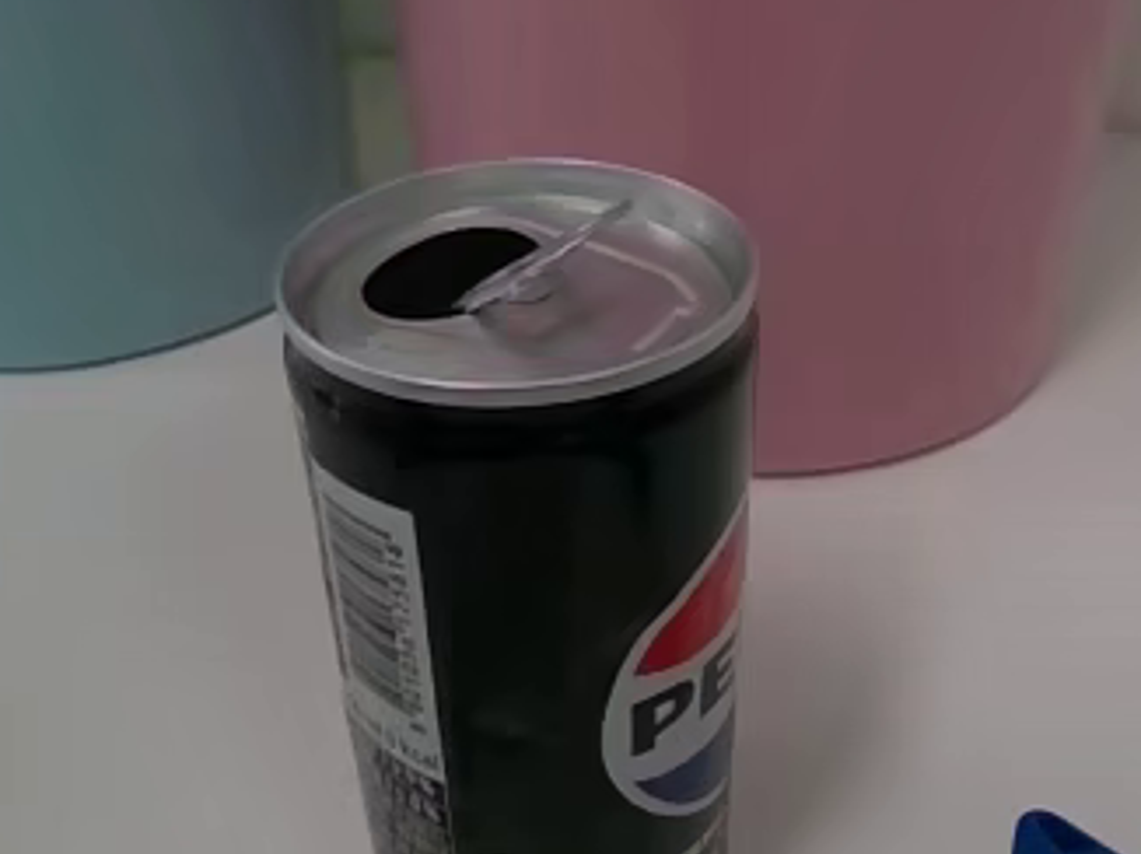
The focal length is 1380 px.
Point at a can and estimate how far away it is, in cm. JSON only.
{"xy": [526, 575], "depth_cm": 14.1}
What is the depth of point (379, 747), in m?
0.169
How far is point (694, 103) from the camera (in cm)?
23.6
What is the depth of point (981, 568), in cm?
25.7
